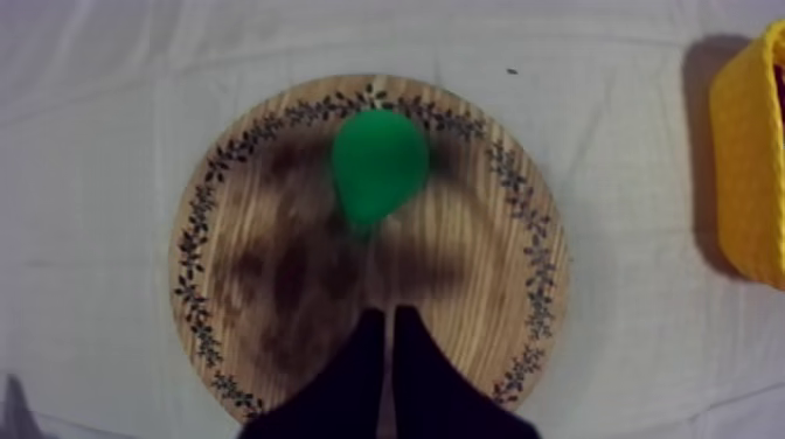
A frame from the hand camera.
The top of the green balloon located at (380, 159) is 60 millimetres above the table.
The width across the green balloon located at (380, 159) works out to 64 millimetres.
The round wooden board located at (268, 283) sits 331 millimetres from the camera.
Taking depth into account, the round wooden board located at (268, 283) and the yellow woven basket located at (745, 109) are 380 millimetres apart.
